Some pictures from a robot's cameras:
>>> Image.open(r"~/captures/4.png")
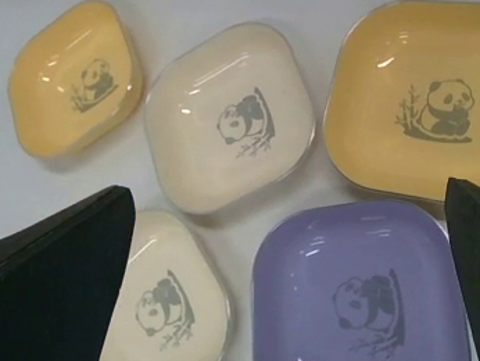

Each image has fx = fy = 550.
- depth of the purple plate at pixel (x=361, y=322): 0.382 metres
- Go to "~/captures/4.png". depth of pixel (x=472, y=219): 0.123 metres
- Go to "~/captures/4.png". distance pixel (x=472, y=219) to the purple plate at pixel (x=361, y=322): 0.276 metres
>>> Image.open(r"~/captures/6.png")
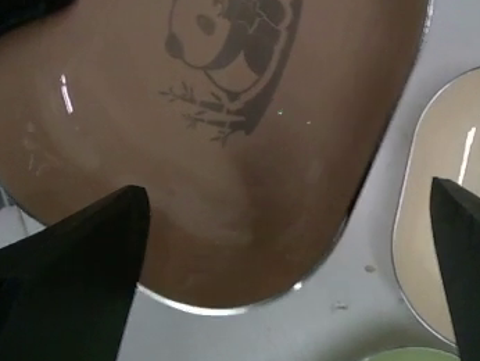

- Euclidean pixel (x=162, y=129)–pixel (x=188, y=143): 0.011 metres
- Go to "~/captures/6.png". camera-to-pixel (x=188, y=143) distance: 0.196 metres
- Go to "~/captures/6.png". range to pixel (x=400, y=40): 0.146 metres
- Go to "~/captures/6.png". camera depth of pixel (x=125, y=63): 0.203 metres
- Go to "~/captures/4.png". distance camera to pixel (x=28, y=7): 0.645 metres
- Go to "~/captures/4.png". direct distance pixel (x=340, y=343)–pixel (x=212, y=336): 0.104 metres
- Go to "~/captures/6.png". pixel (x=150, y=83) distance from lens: 0.200 metres
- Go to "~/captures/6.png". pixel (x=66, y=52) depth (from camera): 0.205 metres
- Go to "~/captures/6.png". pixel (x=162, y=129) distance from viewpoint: 0.200 metres
